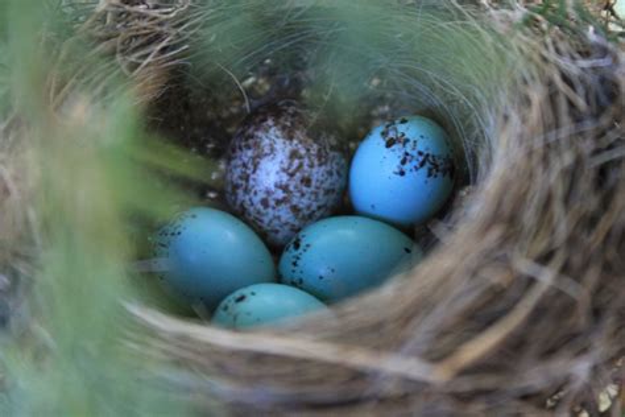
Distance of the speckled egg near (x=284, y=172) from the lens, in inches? 6.5 in
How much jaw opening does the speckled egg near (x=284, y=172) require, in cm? 1.7 cm
